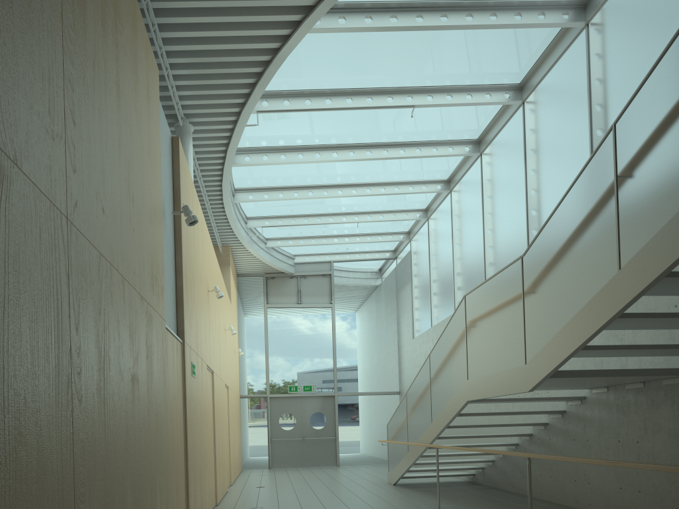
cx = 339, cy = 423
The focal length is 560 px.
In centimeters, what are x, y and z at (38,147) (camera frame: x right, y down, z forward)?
(-111, -102, 209)

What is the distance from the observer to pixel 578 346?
4232mm

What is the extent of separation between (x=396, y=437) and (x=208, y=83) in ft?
20.6

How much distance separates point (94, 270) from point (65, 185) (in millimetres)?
449

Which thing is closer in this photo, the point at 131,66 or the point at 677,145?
the point at 677,145

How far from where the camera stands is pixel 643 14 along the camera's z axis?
576 centimetres

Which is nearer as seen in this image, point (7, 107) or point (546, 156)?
point (7, 107)

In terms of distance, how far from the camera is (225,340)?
11189 millimetres

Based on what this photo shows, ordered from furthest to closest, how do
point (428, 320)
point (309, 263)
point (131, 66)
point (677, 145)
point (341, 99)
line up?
point (309, 263), point (428, 320), point (341, 99), point (131, 66), point (677, 145)

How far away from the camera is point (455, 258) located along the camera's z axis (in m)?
11.7

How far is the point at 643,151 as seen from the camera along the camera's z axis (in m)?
3.47

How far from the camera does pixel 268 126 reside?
29.0 ft

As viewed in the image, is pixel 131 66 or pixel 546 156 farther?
pixel 546 156

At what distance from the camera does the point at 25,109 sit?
1.98 meters

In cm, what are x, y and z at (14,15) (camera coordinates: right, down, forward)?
(-110, -139, 192)

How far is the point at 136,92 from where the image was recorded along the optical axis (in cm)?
376

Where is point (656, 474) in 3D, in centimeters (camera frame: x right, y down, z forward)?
(322, 53, 571)

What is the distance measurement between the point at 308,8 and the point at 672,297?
463 centimetres

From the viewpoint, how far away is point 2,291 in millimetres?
1771

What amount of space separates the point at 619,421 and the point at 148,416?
5059mm

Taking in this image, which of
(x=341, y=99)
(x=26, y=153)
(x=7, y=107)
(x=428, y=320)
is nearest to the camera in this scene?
(x=7, y=107)

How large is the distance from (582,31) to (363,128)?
3.49 metres

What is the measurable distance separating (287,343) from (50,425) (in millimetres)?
14540
